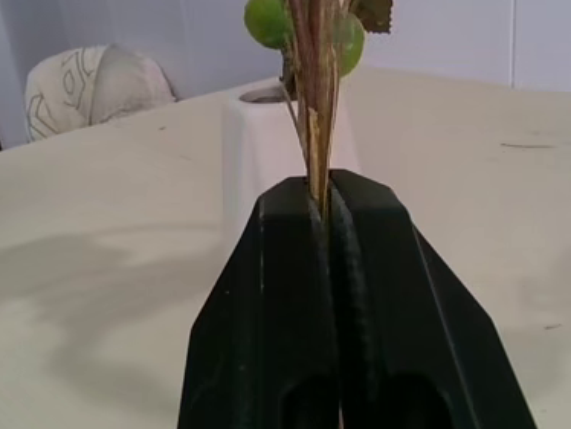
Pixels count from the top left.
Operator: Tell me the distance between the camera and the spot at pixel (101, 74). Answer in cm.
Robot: The camera is 110.3 cm from the spot at pixel (101, 74).
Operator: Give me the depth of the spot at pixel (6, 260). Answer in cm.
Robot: Roughly 44.3 cm.
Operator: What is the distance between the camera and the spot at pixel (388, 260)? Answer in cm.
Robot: 7.0 cm.
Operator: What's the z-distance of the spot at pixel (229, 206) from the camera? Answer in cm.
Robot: The depth is 26.0 cm.
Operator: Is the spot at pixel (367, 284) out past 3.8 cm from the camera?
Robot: Yes
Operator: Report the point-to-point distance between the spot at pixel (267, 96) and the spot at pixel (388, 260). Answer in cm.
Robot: It's about 18.1 cm.
